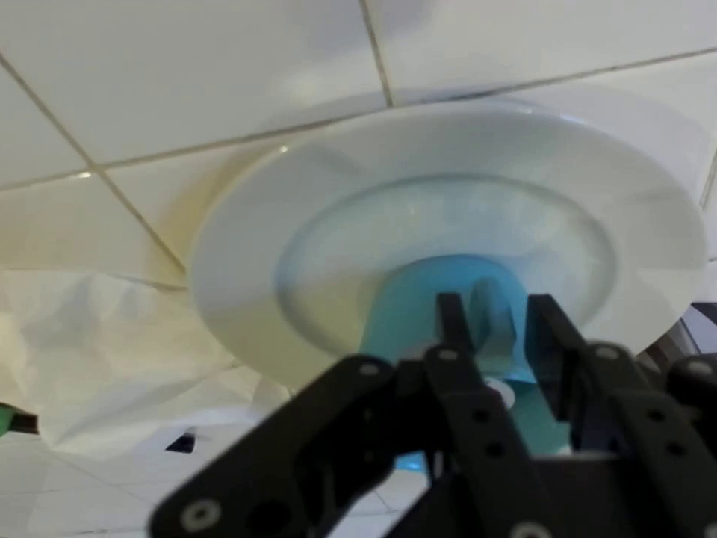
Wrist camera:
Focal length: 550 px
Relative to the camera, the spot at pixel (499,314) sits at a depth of 19.4 centimetres.
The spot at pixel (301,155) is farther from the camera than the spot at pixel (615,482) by 8.5 centimetres.
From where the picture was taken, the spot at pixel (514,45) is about 15.9 centimetres away.
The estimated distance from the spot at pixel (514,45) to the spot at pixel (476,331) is 9.5 centimetres.
